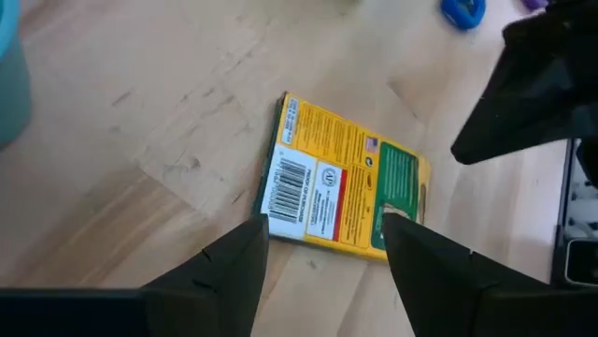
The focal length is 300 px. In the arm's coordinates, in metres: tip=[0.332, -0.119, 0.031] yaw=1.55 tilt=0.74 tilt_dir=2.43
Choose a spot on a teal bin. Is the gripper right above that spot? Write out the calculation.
Teal bin: at (15, 94)
Going straight down, the gripper lands at: (287, 226)
Offset right in the image ≈ -0.099 m
Offset up in the image ≈ 0.039 m
Image right, in the arm's axes = (cos(yaw), sin(yaw)) = (cos(1.55), sin(1.55)) = (0.021, 1.000)
Image up, in the arm's axes = (-sin(yaw), cos(yaw)) = (-1.000, 0.021)
Move = offset right · image right + offset up · image up = -0.099 · (0.021, 1.000) + 0.039 · (-1.000, 0.021) = (-0.041, -0.098) m
New position = tip + move = (0.332, -0.119) + (-0.041, -0.098) = (0.291, -0.217) m
Length of the move = √((-0.041)² + (-0.098)²) = 0.106 m
Lined up (within 0.02 m)? 0.106 ≥ 0.02, so no
